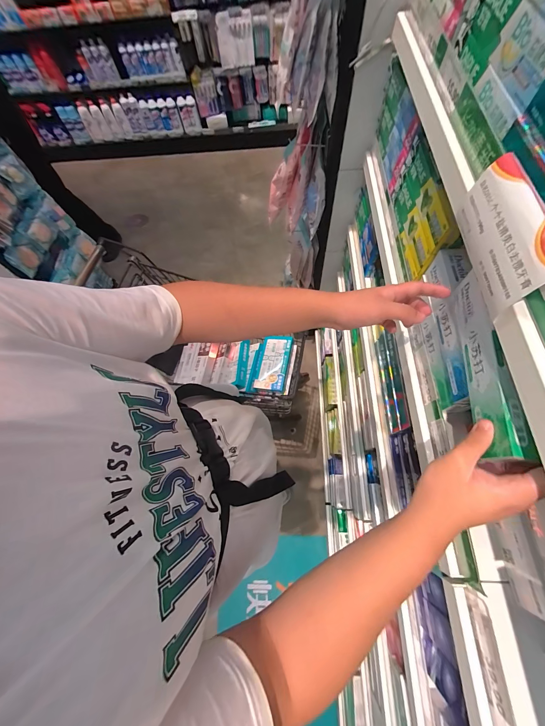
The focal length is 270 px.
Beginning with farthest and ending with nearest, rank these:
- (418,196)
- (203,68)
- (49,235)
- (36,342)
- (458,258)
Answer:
1. (203,68)
2. (49,235)
3. (418,196)
4. (458,258)
5. (36,342)

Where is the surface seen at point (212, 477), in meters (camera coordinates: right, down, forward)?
(-0.077, 0.145, 0.340)

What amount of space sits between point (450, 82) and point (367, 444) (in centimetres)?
74.5

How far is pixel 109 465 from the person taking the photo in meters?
0.229

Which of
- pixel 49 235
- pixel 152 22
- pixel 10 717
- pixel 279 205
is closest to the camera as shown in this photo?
pixel 10 717

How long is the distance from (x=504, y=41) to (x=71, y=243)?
1688mm

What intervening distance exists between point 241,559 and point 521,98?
2.076ft

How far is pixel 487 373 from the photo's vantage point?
30.0 cm

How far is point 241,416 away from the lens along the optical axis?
44.3 centimetres

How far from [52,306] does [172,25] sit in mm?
2656

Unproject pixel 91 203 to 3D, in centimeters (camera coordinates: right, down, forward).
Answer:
(-138.9, -122.4, 205.9)

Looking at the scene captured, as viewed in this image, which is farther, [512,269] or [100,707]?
[512,269]

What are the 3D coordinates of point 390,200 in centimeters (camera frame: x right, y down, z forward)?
(25.1, -34.8, 57.3)

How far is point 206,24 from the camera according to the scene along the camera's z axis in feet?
5.602

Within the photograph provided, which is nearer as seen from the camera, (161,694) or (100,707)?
(100,707)

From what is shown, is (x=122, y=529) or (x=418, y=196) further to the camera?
(x=418, y=196)

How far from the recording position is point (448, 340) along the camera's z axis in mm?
393

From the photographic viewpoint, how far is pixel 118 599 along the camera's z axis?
18.6cm

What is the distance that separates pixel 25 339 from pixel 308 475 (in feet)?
4.626

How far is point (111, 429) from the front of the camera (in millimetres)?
240

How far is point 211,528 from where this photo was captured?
0.291 meters

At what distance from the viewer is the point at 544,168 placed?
0.787 feet

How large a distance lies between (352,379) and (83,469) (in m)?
0.860
